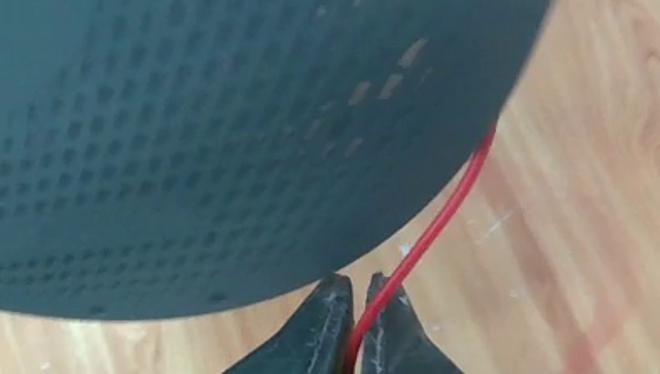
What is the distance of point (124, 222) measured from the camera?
0.119m

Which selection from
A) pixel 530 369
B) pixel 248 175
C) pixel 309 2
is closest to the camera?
pixel 309 2

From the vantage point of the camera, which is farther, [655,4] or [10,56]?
[655,4]

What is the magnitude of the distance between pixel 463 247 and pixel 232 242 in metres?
0.236

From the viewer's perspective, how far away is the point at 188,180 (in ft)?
0.357

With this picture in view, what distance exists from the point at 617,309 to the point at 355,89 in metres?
0.279

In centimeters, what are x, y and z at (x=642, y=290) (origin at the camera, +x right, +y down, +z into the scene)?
(14.9, 4.9, 33.1)

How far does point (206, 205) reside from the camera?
0.113 meters

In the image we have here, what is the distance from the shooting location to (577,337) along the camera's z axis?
1.068ft

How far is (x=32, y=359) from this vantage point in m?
0.333

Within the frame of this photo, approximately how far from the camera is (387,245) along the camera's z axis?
343mm

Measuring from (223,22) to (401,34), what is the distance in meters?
0.021

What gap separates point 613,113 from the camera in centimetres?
36.1

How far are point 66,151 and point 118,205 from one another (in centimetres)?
1.2

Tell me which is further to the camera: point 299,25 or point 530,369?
point 530,369

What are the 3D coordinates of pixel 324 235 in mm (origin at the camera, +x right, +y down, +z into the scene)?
(-1, 8, 119)

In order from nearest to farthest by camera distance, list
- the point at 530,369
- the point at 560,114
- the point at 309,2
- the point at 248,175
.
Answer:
the point at 309,2
the point at 248,175
the point at 530,369
the point at 560,114

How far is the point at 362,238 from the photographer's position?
12.0 centimetres

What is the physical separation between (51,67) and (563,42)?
0.326 meters

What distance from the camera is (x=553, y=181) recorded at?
0.350 meters

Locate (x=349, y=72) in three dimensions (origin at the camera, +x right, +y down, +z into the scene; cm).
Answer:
(0.3, -1.4, 9.1)

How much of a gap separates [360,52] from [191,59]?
0.022 m

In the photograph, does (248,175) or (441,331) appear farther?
(441,331)
